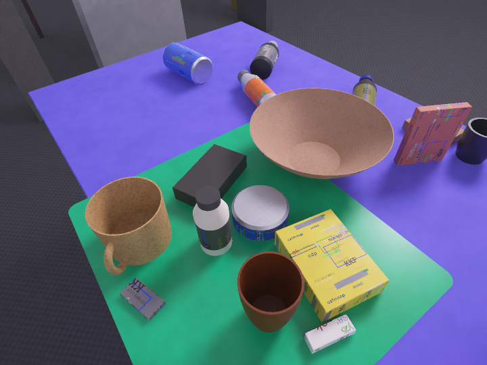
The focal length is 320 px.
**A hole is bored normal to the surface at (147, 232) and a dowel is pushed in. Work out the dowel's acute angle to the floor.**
3°

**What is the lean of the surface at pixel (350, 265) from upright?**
90°

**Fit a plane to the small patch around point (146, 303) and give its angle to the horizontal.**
0°

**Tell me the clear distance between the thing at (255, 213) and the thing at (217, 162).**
3 centimeters

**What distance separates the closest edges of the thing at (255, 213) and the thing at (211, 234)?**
1 centimeter

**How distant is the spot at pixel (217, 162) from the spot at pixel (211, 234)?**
16 centimeters

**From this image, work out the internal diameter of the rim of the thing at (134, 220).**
9 centimeters

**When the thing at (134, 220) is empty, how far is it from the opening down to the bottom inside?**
8 centimeters

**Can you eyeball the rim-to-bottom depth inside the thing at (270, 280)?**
8 centimeters

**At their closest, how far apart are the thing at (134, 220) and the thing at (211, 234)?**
4 centimeters

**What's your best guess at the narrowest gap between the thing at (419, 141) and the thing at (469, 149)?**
3 centimeters

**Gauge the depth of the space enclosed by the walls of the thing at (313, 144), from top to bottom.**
7 centimeters

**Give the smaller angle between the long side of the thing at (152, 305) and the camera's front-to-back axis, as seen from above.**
51°

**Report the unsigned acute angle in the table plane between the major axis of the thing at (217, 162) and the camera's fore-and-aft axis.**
32°

